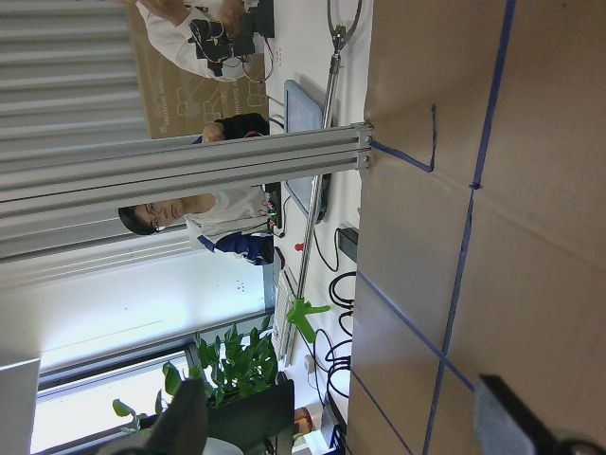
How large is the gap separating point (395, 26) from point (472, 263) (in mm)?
311

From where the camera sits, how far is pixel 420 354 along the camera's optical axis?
655mm

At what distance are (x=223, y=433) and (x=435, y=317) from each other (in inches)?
27.72

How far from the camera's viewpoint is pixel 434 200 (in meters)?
0.555

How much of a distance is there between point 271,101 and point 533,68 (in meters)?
0.950

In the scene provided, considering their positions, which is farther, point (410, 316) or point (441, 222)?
point (410, 316)

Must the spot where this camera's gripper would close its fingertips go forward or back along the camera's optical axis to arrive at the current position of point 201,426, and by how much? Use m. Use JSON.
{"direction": "back", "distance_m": 0.021}

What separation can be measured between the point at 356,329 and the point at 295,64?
63.0 centimetres

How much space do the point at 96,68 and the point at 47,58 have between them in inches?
11.45

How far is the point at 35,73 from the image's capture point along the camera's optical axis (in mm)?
2885

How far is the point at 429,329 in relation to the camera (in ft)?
2.039

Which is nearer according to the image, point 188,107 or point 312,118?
point 312,118

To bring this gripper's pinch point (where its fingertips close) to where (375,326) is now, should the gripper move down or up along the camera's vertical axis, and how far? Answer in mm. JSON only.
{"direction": "down", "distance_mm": 115}

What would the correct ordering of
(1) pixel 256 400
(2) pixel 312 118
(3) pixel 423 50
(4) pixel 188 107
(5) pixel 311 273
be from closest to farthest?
(3) pixel 423 50, (2) pixel 312 118, (1) pixel 256 400, (5) pixel 311 273, (4) pixel 188 107

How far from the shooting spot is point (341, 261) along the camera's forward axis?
3.334 ft

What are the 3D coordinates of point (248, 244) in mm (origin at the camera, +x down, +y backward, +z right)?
(68, -1804, -231)

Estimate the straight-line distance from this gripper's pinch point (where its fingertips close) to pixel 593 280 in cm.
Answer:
32.4

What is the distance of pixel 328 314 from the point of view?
116.0 cm

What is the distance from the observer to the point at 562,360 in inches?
16.71

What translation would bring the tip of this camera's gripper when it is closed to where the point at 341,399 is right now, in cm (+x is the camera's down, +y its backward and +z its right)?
(38.1, -96.4, 8.1)

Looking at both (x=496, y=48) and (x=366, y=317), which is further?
(x=366, y=317)

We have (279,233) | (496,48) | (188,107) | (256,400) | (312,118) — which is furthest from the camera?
(188,107)

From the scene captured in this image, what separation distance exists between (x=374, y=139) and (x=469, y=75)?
202 millimetres

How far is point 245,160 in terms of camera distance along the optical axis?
58.3 cm

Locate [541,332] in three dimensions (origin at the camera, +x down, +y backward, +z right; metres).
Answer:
(0.105, -0.441, 0.237)

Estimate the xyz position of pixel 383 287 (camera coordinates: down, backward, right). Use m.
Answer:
(0.098, -0.719, 0.127)

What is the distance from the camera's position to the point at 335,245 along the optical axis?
3.388 ft
